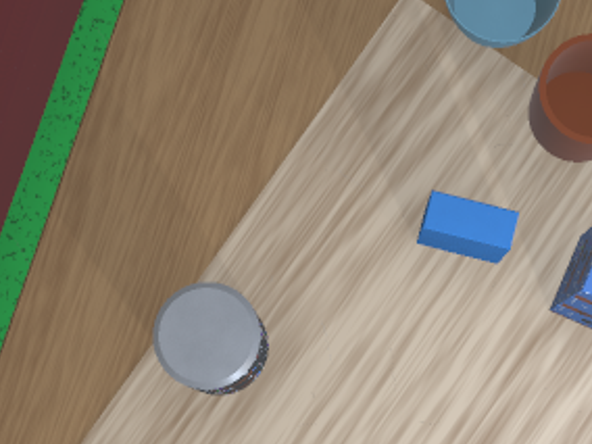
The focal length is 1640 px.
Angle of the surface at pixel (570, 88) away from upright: 90 deg
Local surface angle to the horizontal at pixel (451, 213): 0 deg
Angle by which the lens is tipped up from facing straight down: 8 deg
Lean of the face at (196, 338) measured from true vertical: 90 deg
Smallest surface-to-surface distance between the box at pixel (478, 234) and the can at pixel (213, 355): 11.9 cm
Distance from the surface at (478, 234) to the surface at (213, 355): 18.7 cm
